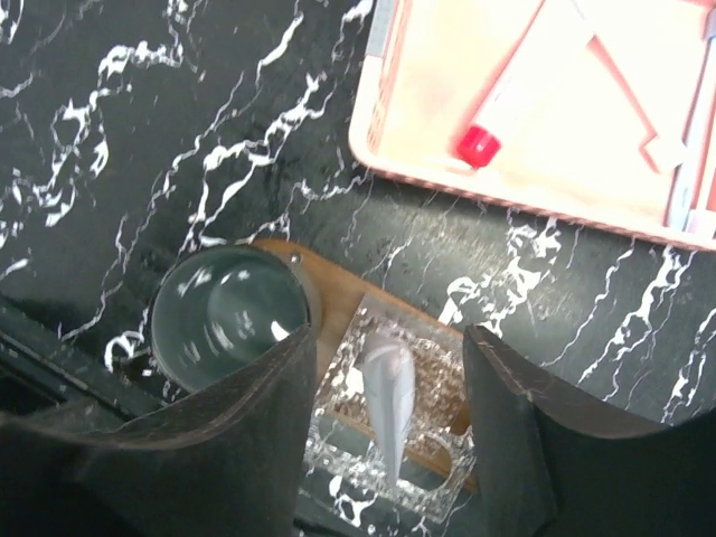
> How far off is the point at column 168, row 312 from whoever took this picture? Round it. Spell it out.
eleven inches
> I'm checking: the point at column 129, row 198 further than 9.2 inches from the camera? (yes/no)
yes
> If you measured straight from the point at column 698, row 46 to the point at column 330, row 143 with a ruler, what would you get? Round it. Spell it out.
twelve inches
> What depth does the camera see the point at column 233, row 285 at? Round it. Spell it out.
fourteen inches
